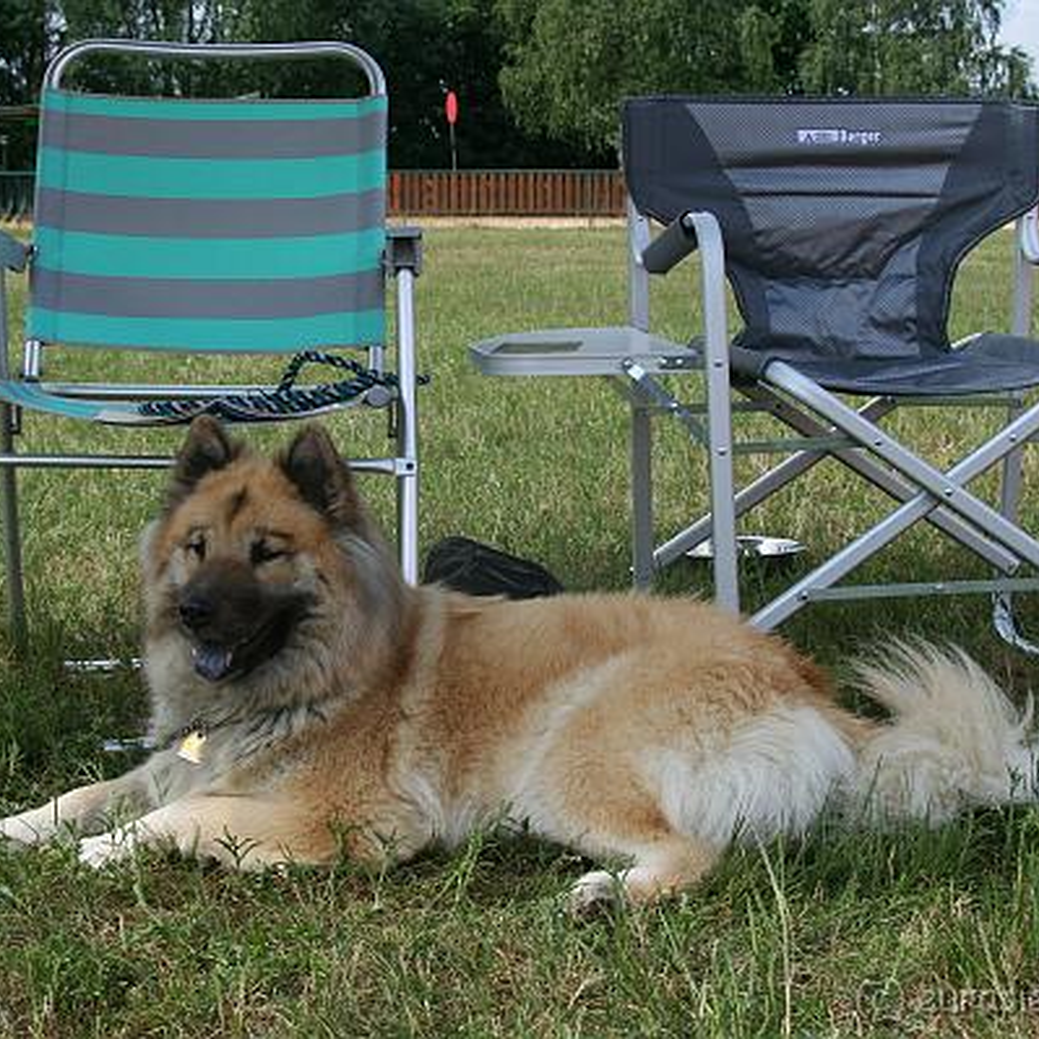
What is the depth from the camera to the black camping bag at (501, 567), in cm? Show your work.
Edges: (425, 554), (564, 589)
Real span parallel to the image plane ≈ 35.2 cm
Apparent span = √((564 − 425)² + (589 − 554)²) = 143 px
Focal length ≈ 1530 px
Distance = focal length × real span / apparent span = 1530 × 35.2 / 143 = 376.6 cm
